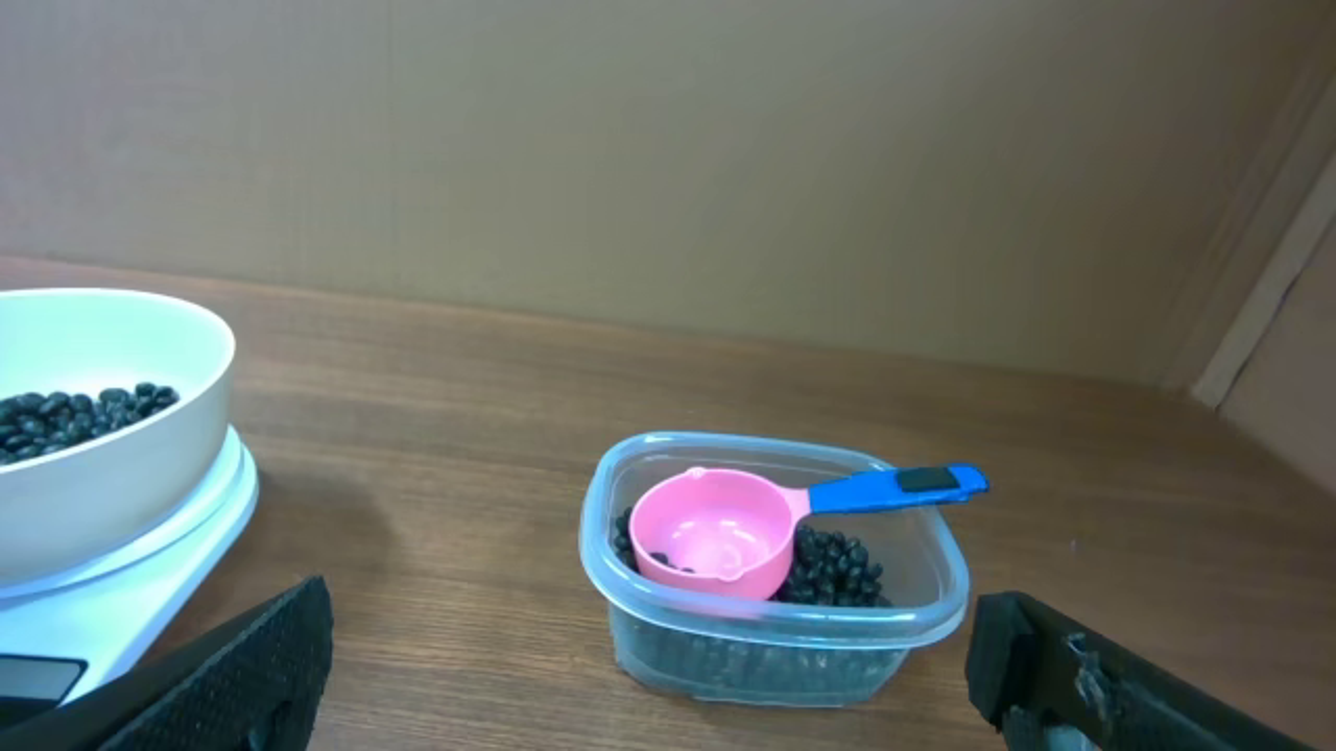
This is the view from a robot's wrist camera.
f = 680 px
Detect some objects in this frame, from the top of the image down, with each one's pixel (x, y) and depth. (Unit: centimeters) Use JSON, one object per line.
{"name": "white bowl", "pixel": [59, 512], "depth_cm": 24.2}
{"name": "pink measuring cup", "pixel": [700, 528], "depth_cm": 32.0}
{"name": "white kitchen scale", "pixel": [67, 635], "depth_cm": 25.6}
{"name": "clear plastic container", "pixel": [706, 647], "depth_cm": 26.3}

